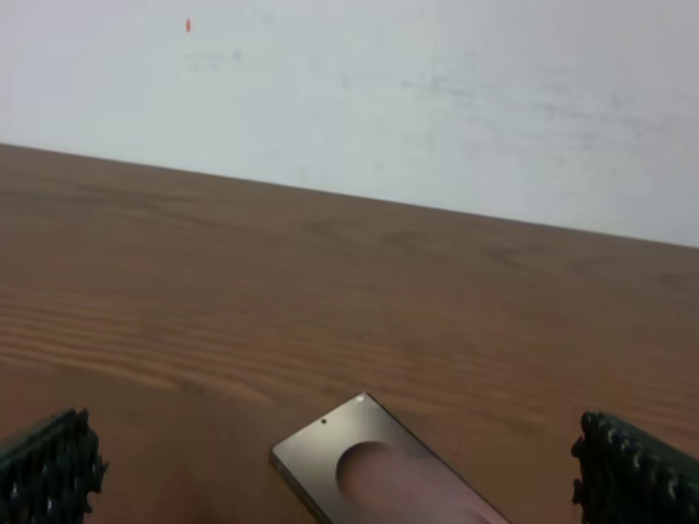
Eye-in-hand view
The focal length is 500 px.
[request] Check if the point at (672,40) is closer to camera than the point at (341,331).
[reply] no
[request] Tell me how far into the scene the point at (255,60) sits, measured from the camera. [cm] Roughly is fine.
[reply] 54 cm
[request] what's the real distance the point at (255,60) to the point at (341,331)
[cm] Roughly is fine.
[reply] 33 cm
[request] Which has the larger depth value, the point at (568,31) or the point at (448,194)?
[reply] the point at (448,194)
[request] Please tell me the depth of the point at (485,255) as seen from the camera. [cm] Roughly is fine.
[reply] 53 cm
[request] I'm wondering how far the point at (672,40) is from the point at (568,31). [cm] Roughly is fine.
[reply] 11 cm
